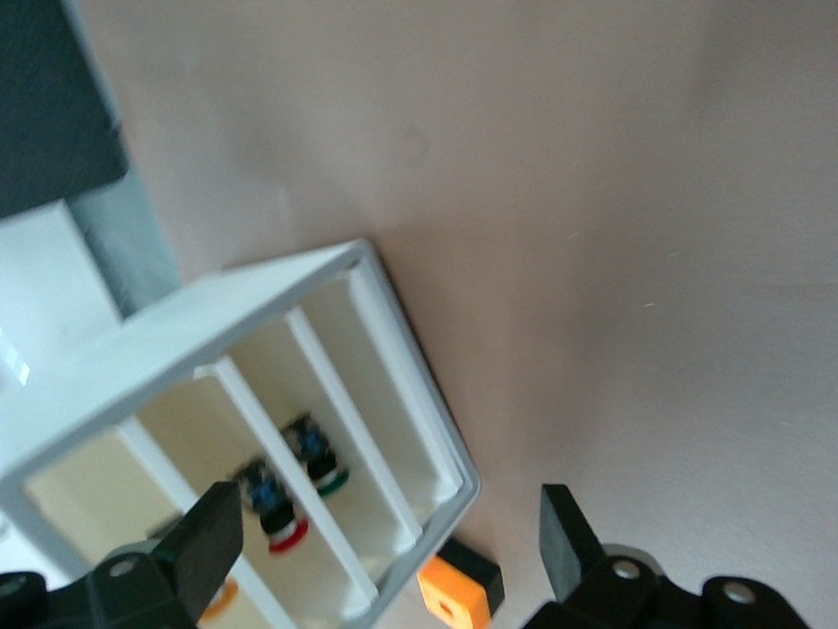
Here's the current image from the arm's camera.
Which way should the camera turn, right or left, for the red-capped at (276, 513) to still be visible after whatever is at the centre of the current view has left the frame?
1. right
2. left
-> 2
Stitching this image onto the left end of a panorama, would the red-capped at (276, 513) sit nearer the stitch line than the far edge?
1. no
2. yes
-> 1
